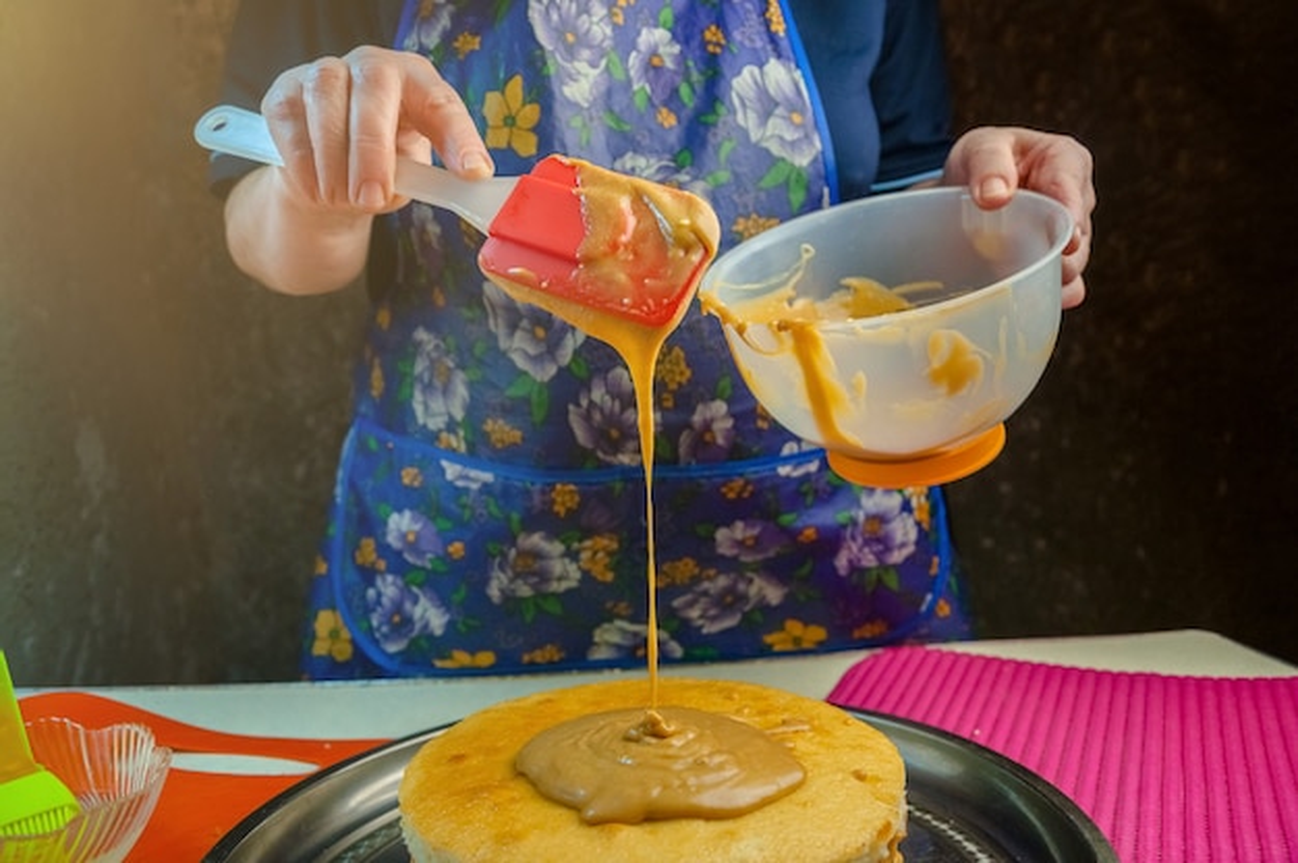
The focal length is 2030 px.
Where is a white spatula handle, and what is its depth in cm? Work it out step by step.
Position in the image: (405, 181)
Endpoints: (198, 123), (500, 206)
Apparent size = √((500 - 198)² + (206 - 123)²) = 313 px
Real size ≈ 14.3 cm
Depth = focal length × real size / apparent size = 2030 × 14.3 / 313 = 92.7 cm
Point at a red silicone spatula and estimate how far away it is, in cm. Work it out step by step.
Position in the image: (544, 227)
Endpoints: (200, 123), (701, 272)
Apparent size = √((701 - 200)² + (272 - 123)²) = 523 px
Real size ≈ 22.7 cm
Depth = focal length × real size / apparent size = 2030 × 22.7 / 523 = 88.1 cm
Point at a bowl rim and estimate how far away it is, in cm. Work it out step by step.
Position in the image: (923, 308)
Endpoints: (703, 274), (1068, 237)
Apparent size = √((1068 - 703)² + (274 - 237)²) = 367 px
Real size ≈ 16.7 cm
Depth = focal length × real size / apparent size = 2030 × 16.7 / 367 = 92.4 cm
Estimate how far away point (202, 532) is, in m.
1.321
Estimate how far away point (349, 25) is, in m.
1.184
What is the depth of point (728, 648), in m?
1.268
